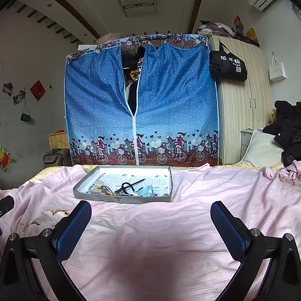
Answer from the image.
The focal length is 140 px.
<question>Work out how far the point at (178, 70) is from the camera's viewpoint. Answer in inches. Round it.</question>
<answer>Depth: 44in.</answer>
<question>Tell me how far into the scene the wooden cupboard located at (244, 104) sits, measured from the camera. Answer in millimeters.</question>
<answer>1154mm from the camera.</answer>
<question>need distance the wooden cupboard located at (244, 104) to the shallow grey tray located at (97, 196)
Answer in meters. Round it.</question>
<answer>Around 1.46m.</answer>
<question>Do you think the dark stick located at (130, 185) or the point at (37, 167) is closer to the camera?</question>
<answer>The dark stick located at (130, 185).</answer>
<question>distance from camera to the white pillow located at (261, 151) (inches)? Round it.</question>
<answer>The white pillow located at (261, 151) sits about 28in away.</answer>
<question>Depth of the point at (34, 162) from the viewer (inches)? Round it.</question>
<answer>Roughly 74in.</answer>
